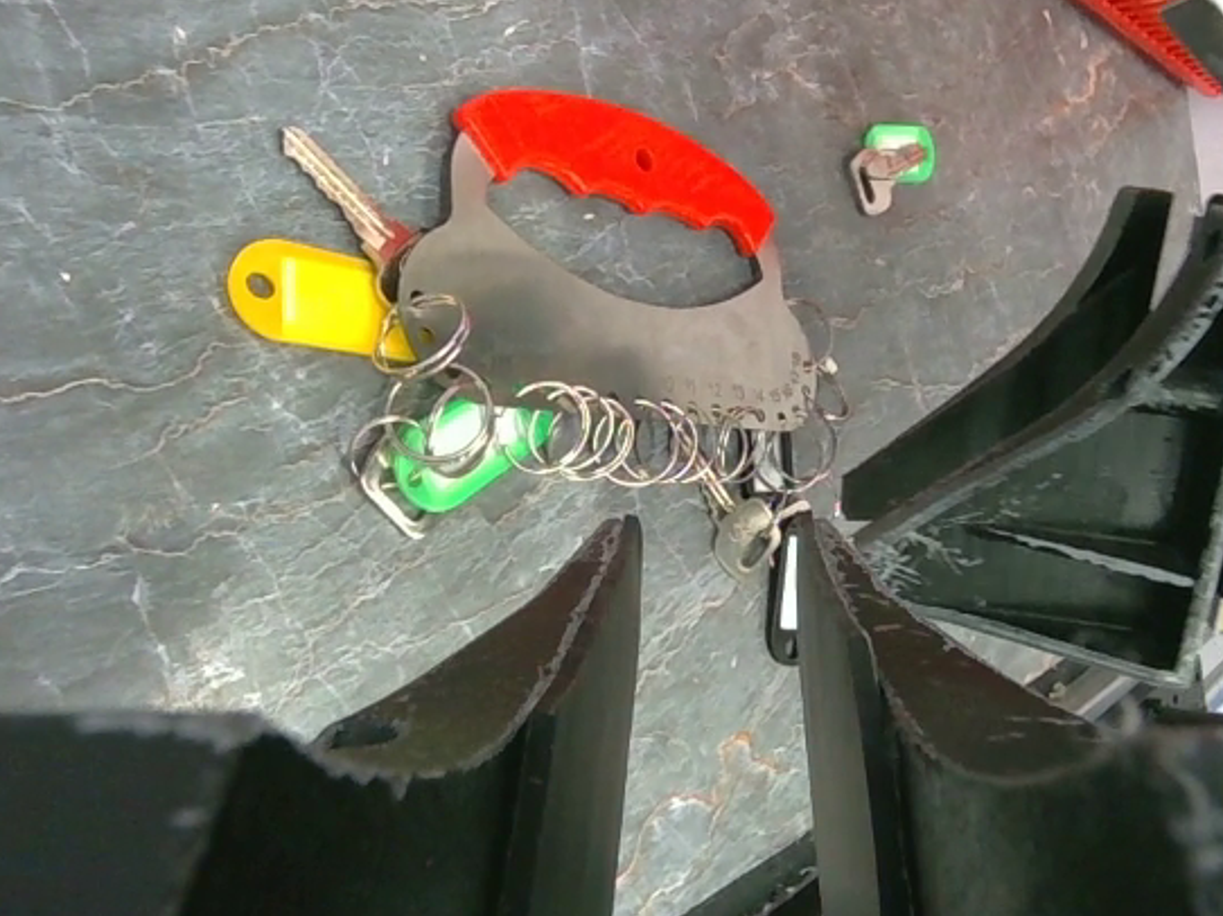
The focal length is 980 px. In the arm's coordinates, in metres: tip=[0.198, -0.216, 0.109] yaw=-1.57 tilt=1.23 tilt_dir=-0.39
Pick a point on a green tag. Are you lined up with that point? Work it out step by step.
Green tag: at (438, 492)
Spot straight below the gripper: (387, 559)
Error right in the image ~ 0.009 m
Error up in the image ~ 0.016 m
Image right, in the arm's axes = (cos(yaw), sin(yaw)) = (cos(-1.57), sin(-1.57)) = (0.001, -1.000)
Image up, in the arm's axes = (-sin(yaw), cos(yaw)) = (1.000, 0.001)
Move = error right * image right + error up * image up = 0.009 * (0.001, -1.000) + 0.016 * (1.000, 0.001) = (0.016, -0.009) m
Goal = tip + move = (0.198, -0.216) + (0.016, -0.009) = (0.214, -0.225) m
Distance to move = sqrt(0.016**2 + (-0.009)**2) = 0.018 m
Lined up (within 0.02 m)? 0.018 < 0.02, so yes
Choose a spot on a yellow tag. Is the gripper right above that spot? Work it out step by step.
Yellow tag: at (305, 301)
Spot straight below the gripper: (387, 559)
Error right in the image ~ -0.026 m
Error up in the image ~ 0.053 m
Image right, in the arm's axes = (cos(yaw), sin(yaw)) = (cos(-1.57), sin(-1.57)) = (0.001, -1.000)
Image up, in the arm's axes = (-sin(yaw), cos(yaw)) = (1.000, 0.001)
Move = error right * image right + error up * image up = -0.026 * (0.001, -1.000) + 0.053 * (1.000, 0.001) = (0.053, 0.026) m
Goal = tip + move = (0.198, -0.216) + (0.053, 0.026) = (0.251, -0.190) m
Distance to move = sqrt(0.053**2 + 0.026**2) = 0.059 m
Lined up (within 0.02 m)? 0.059 >= 0.02, so no
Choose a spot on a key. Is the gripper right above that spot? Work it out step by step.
Key: at (386, 238)
Spot straight below the gripper: (387, 559)
Error right in the image ~ -0.009 m
Error up in the image ~ 0.072 m
Image right, in the arm's axes = (cos(yaw), sin(yaw)) = (cos(-1.57), sin(-1.57)) = (0.001, -1.000)
Image up, in the arm's axes = (-sin(yaw), cos(yaw)) = (1.000, 0.001)
Move = error right * image right + error up * image up = -0.009 * (0.001, -1.000) + 0.072 * (1.000, 0.001) = (0.072, 0.009) m
Goal = tip + move = (0.198, -0.216) + (0.072, 0.009) = (0.270, -0.207) m
Distance to move = sqrt(0.072**2 + 0.009**2) = 0.073 m
Lined up (within 0.02 m)? 0.073 >= 0.02, so no
